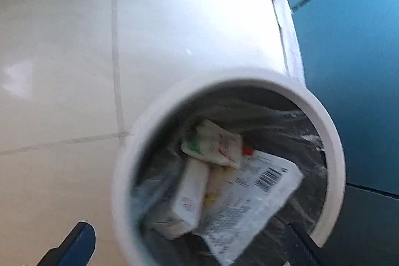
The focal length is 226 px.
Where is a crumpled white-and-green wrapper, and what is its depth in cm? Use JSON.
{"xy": [215, 143], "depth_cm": 32.7}
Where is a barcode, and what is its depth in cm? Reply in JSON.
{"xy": [268, 179], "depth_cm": 27.3}
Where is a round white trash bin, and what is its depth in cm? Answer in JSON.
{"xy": [335, 143], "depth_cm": 20.5}
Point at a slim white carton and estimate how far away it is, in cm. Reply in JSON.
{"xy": [186, 198], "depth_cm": 26.8}
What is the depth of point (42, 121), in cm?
40.1
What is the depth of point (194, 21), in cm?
43.9
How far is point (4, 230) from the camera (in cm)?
39.4
